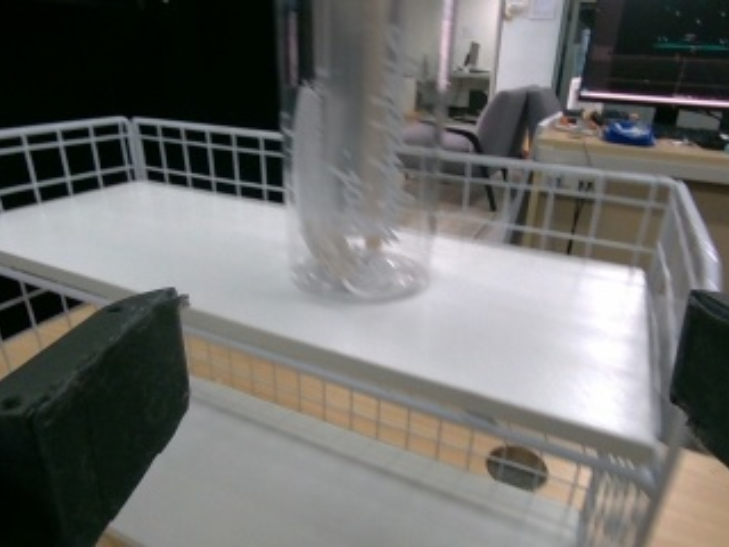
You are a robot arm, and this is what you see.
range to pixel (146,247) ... 28.7 centimeters
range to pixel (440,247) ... 29.3 centimeters
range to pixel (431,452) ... 39.7 centimeters
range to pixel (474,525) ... 33.1 centimeters
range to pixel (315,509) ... 34.5 centimeters
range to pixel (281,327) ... 20.5 centimeters
